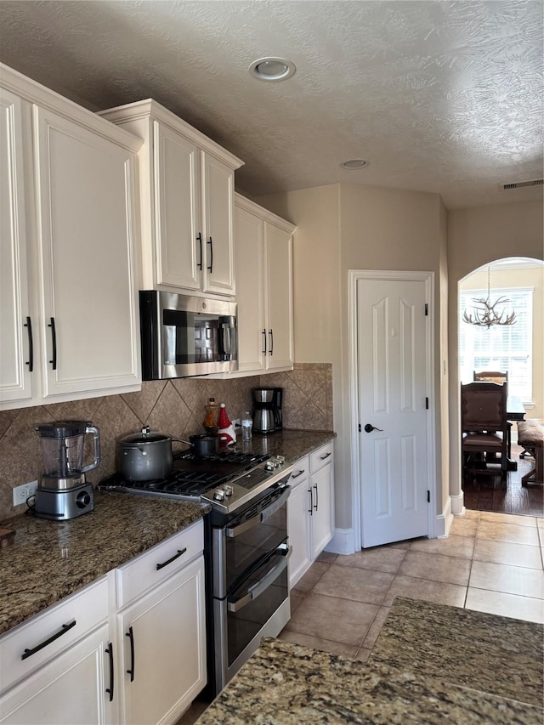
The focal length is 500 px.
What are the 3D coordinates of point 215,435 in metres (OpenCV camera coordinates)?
(-0.35, 0.45, 3.09)

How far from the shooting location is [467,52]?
205cm

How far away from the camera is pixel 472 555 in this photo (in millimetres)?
3783

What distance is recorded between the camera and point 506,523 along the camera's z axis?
4.40 m

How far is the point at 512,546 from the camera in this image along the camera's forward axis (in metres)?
3.92

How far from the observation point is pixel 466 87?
2.35m

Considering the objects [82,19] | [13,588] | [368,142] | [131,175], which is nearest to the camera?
[13,588]

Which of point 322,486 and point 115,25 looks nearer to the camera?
point 115,25

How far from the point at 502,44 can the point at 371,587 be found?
10.0ft

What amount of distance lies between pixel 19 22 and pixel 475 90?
1.95 metres

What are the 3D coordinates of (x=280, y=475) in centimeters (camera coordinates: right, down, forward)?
(5, 62, 276)

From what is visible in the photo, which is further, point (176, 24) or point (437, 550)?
point (437, 550)

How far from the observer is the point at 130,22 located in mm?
1799

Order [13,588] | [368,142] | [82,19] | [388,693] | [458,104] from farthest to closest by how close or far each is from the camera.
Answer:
[368,142], [458,104], [82,19], [13,588], [388,693]

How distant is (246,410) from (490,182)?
2.54m

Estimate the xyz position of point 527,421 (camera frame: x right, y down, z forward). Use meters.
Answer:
(3.35, 0.77, 6.62)

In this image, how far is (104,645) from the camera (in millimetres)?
1625

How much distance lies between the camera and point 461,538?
13.5ft

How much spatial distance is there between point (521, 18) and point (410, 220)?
7.06ft

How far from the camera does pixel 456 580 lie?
134 inches

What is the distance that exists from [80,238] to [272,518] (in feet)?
5.38

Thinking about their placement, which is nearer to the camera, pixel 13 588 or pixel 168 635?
pixel 13 588

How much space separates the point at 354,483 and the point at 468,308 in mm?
6550
